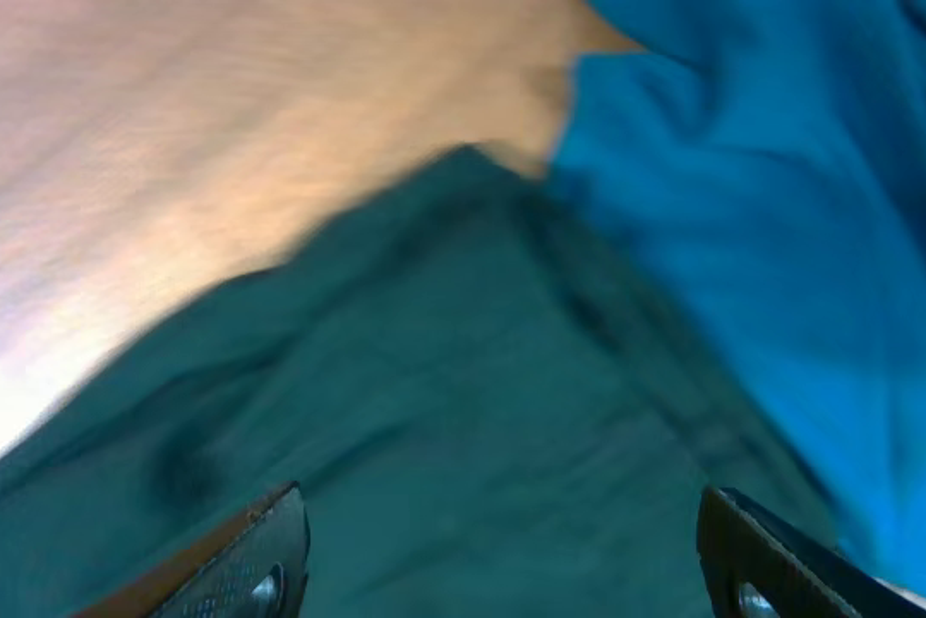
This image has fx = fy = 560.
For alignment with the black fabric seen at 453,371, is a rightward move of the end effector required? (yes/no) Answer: no
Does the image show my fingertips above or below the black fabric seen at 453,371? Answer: below
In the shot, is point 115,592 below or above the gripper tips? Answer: below
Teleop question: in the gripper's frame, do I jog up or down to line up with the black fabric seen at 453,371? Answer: down
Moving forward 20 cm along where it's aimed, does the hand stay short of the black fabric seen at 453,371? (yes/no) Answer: no
